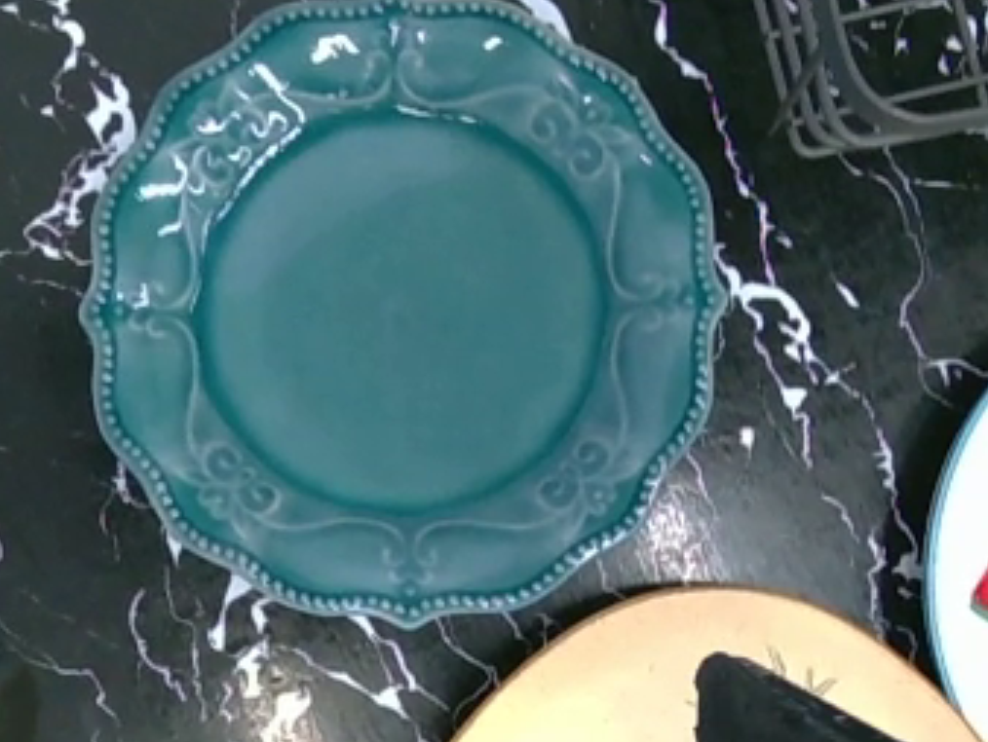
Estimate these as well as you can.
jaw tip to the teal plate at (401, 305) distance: 251 millimetres.
